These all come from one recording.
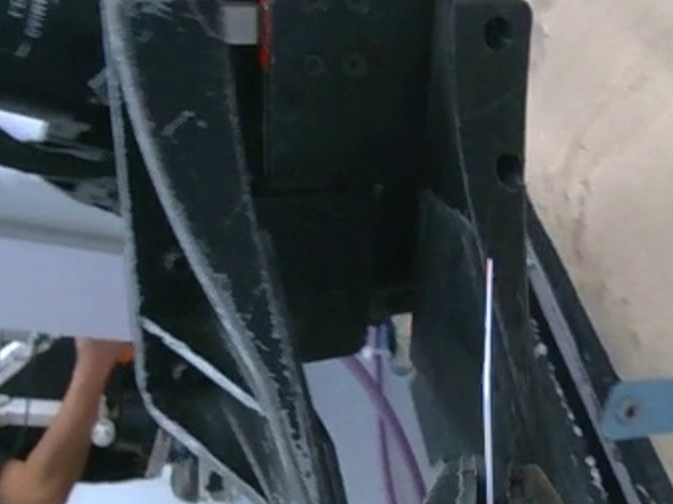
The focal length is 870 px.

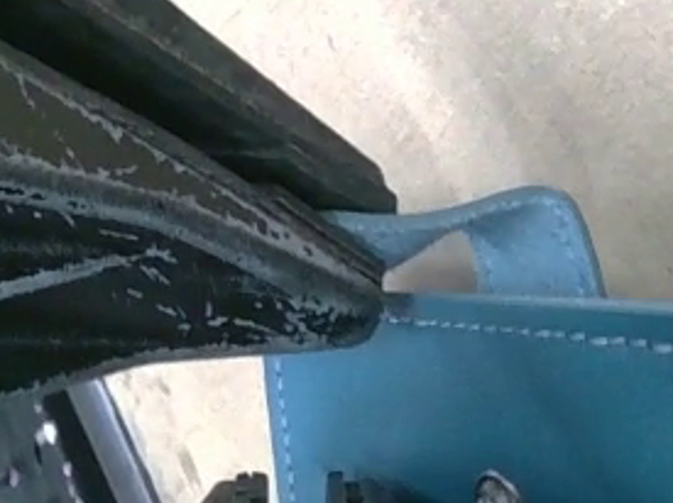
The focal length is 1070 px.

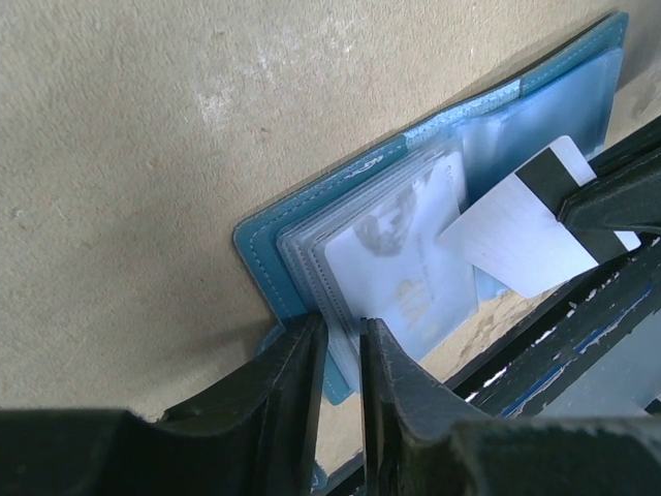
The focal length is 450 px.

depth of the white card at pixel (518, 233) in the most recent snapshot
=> 16.0 centimetres, roughly.
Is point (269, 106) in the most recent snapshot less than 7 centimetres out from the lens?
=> no
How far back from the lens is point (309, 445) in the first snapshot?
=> That's 17.2 centimetres.
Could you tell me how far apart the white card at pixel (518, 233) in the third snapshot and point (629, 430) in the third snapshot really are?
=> 13.9 centimetres or so.
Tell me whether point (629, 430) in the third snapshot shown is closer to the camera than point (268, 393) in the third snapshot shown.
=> yes
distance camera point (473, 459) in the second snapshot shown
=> About 12.2 centimetres from the camera.
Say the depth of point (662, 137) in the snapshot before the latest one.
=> Depth: 13.3 centimetres.
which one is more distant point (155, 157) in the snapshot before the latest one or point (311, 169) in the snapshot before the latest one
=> Point (311, 169) in the snapshot before the latest one, by depth.
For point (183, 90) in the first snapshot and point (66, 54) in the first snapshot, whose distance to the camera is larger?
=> Point (66, 54) in the first snapshot is farther.
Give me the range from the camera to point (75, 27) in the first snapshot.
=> Approximately 26.7 centimetres.
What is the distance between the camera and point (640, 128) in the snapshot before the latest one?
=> Approximately 13.6 centimetres.
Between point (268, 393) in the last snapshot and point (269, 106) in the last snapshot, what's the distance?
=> Approximately 6.6 centimetres.
